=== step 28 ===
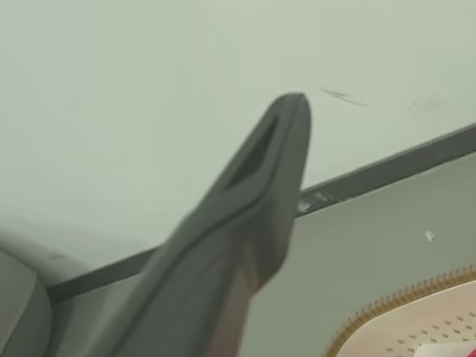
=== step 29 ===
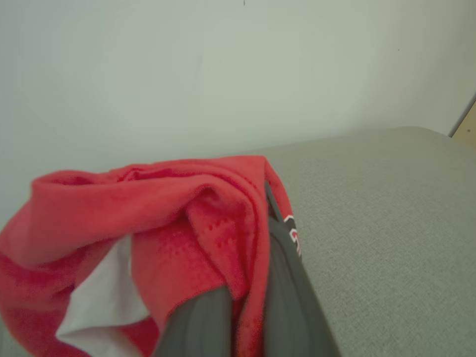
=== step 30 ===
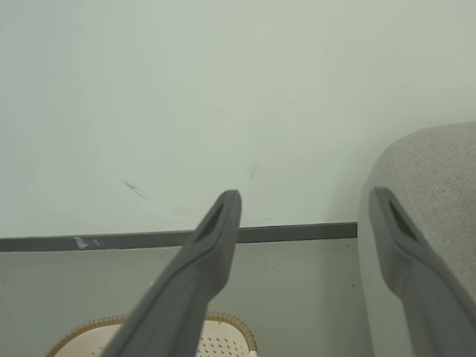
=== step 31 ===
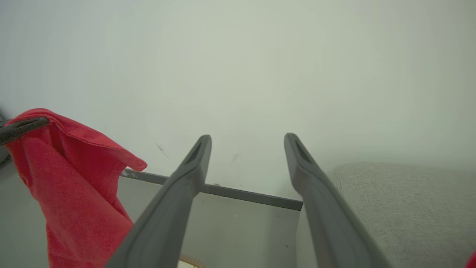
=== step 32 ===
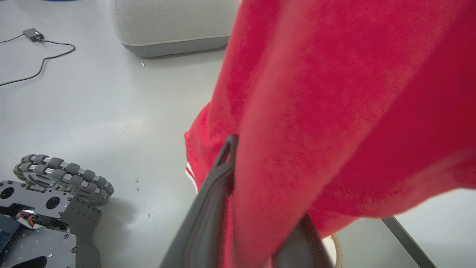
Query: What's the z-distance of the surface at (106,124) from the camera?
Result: 44.6 centimeters
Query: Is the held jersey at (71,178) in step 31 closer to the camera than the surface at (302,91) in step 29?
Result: Yes
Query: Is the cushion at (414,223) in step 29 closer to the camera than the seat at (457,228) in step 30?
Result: No
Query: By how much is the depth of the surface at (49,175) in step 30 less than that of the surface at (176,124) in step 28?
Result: 11.9 centimeters
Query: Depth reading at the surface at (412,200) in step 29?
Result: 37.6 centimeters
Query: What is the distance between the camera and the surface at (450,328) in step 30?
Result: 5.6 centimeters
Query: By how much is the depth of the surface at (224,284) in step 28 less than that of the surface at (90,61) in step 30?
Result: 46.5 centimeters
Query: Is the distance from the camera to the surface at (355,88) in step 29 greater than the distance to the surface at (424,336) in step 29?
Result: Yes
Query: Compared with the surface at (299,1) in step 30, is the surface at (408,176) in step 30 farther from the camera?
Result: No
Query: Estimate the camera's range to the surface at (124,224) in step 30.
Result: 76.1 centimeters
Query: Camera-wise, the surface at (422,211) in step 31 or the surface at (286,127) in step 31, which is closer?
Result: The surface at (422,211) in step 31
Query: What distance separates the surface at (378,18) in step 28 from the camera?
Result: 59.8 centimeters
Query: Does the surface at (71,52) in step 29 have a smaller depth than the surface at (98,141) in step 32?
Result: Yes
